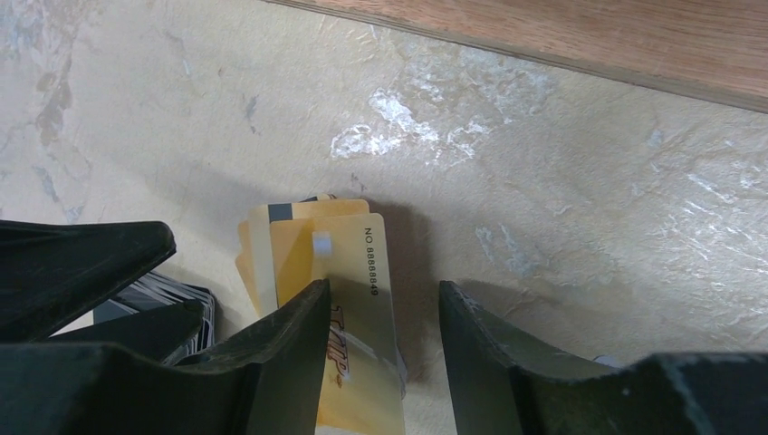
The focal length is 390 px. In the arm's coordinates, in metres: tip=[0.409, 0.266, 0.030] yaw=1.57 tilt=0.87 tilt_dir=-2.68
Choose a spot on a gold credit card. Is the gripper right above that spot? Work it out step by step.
Gold credit card: pixel (360, 403)
Where the gripper would land: (386, 292)
Error right in the picture ~ -0.007 m
Error up in the picture ~ -0.042 m
Picture right, in the arm's axes = (cos(yaw), sin(yaw)) = (cos(1.57), sin(1.57)) = (0.001, 1.000)
Picture up, in the arm's axes = (-sin(yaw), cos(yaw)) = (-1.000, 0.001)
Move = error right * picture right + error up * picture up = -0.007 * (0.001, 1.000) + (-0.042) * (-1.000, 0.001) = (0.042, -0.007) m
New position = tip + move = (0.409, 0.266) + (0.042, -0.007) = (0.451, 0.259) m
Distance to move = sqrt(0.042**2 + (-0.007)**2) = 0.043 m
Lined up (within 0.02 m)? 0.043 >= 0.02, so no
